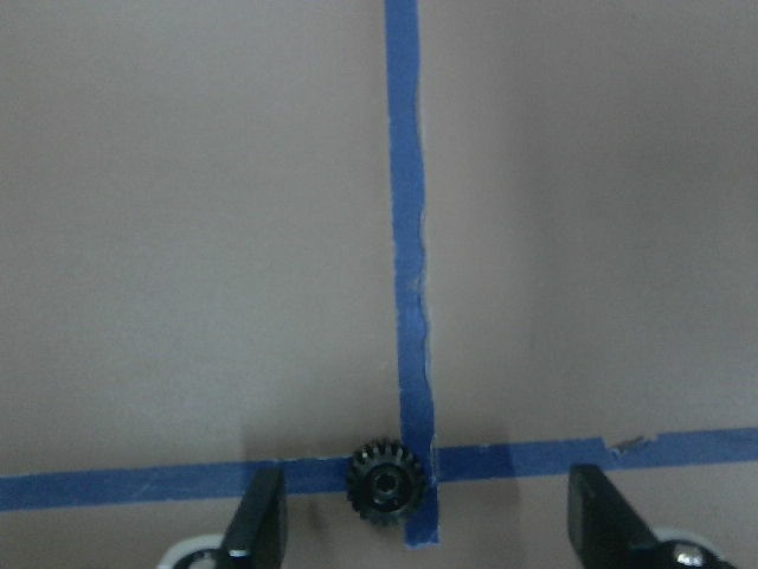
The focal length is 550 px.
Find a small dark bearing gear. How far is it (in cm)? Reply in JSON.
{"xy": [385, 474], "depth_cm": 15.3}
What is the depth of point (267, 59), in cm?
16.1
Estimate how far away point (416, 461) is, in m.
0.156
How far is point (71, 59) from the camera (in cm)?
15.9
